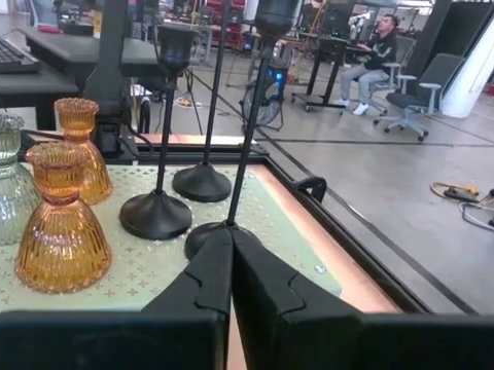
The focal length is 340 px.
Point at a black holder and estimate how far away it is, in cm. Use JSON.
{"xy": [200, 184], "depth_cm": 35.9}
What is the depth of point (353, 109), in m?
5.24
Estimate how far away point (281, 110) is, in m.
4.42
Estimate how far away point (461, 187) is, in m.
3.29
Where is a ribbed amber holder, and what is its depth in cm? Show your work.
Pixel: (65, 252)
Opposite edges: (63, 142), (63, 292)
Size in the image = 292 - 142 = 150 px
Real size ~ 10.1 cm
Distance from the camera = focal length * real size / size in the image = 340 * 10.1 / 150 = 22.9 cm
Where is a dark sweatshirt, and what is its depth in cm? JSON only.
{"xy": [385, 46], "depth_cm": 501.4}
